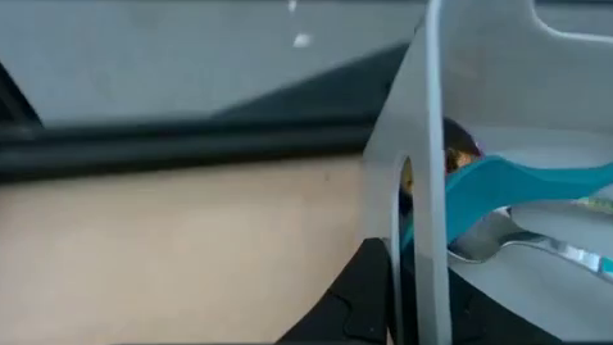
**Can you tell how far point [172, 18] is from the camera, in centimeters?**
143.6 centimeters.

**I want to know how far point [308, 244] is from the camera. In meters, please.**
Roughly 0.199 meters from the viewpoint.

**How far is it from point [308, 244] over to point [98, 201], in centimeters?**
~9.8 centimeters

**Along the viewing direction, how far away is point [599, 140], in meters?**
About 0.184 meters.

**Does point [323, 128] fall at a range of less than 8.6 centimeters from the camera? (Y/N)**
N

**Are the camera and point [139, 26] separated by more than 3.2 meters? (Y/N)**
N

